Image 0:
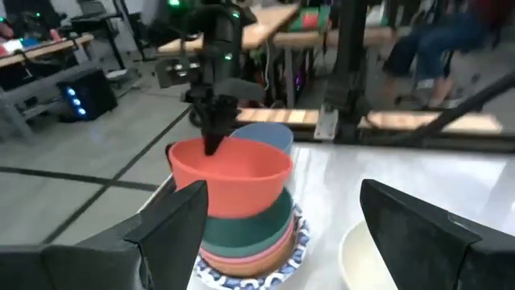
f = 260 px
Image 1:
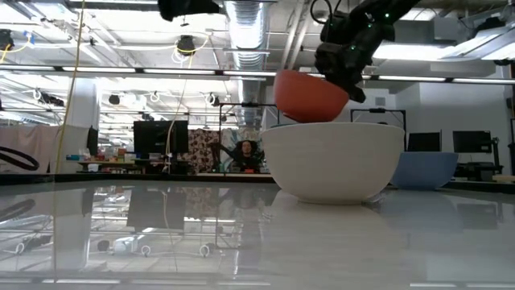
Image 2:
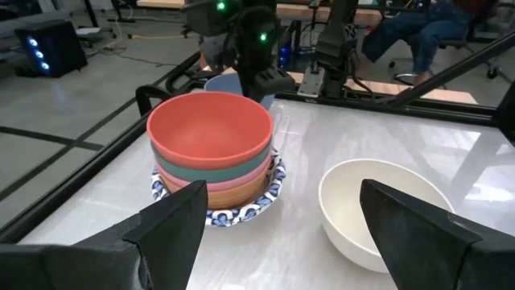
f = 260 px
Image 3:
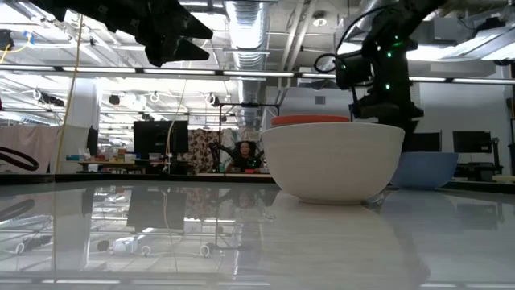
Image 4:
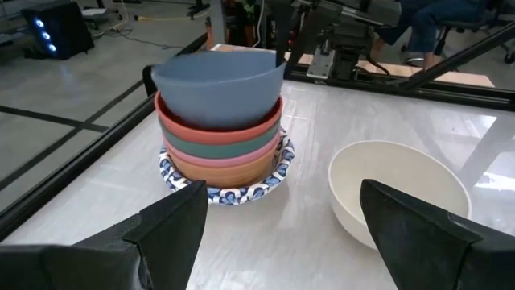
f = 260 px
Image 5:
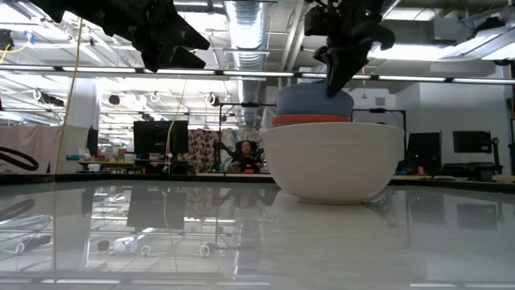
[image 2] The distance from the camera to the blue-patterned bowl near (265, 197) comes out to 338 millimetres.
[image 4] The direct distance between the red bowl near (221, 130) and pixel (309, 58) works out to 572 millimetres.
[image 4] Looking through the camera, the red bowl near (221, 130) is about 284 millimetres away.
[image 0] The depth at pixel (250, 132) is 646 millimetres.
